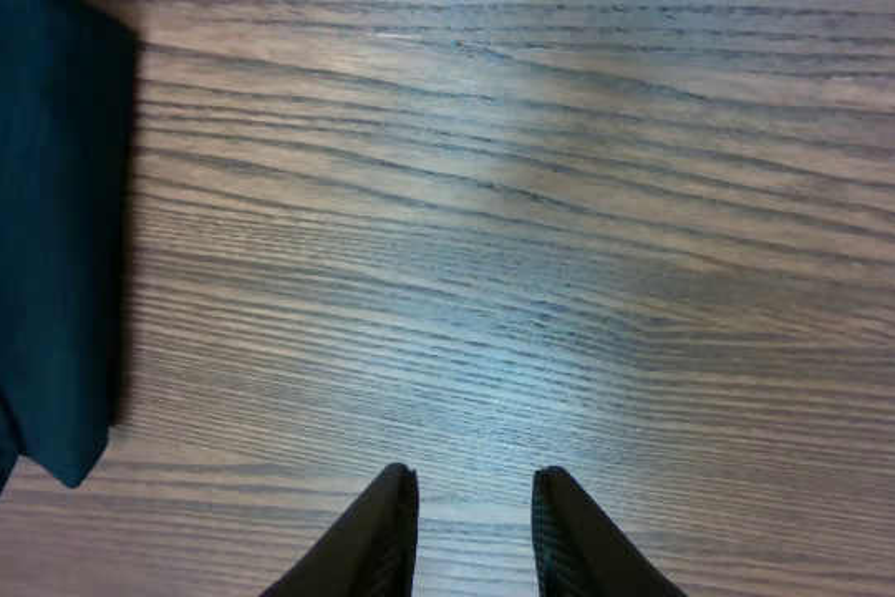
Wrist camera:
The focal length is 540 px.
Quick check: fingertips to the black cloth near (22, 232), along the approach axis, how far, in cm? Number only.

8.6

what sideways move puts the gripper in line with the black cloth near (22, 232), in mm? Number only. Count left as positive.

+141

